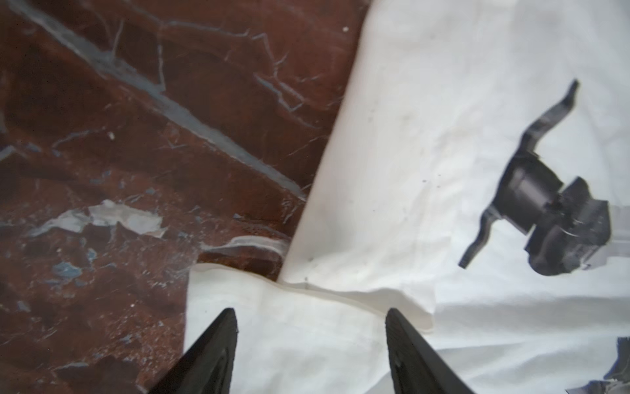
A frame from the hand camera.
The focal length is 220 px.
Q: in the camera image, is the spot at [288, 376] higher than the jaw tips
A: No.
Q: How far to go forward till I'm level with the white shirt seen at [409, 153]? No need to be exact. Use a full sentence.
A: Measured along the approach axis, the fingertips are short of the white shirt seen at [409, 153] by 2 inches.
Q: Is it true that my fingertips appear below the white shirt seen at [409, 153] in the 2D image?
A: Yes.
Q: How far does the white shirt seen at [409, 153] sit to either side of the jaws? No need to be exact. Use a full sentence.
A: Centering the tool tip on the white shirt seen at [409, 153] calls for a sideways translation of 2 inches to the right.
